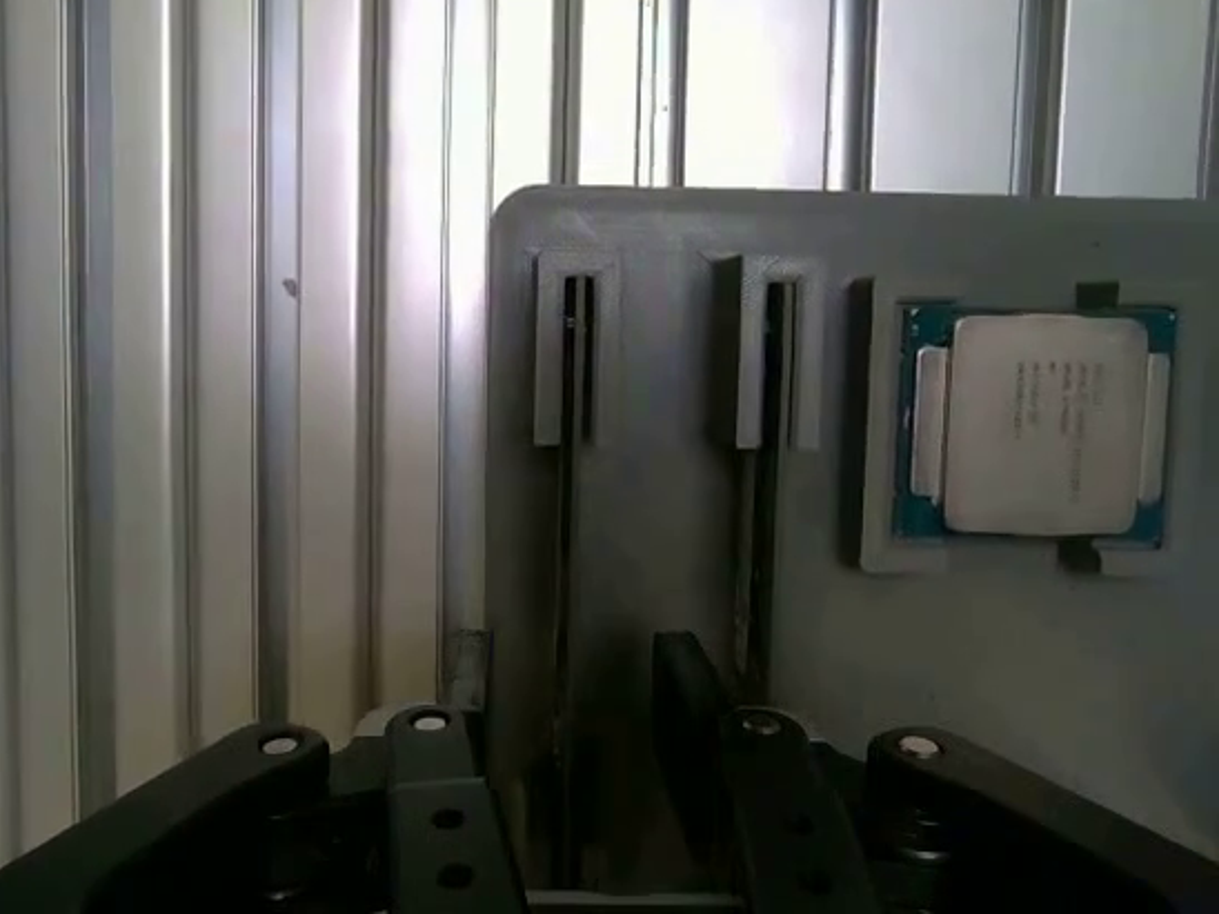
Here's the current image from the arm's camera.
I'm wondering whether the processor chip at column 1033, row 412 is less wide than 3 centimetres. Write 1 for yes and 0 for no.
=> 0
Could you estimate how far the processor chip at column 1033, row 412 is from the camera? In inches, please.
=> 6.5 inches
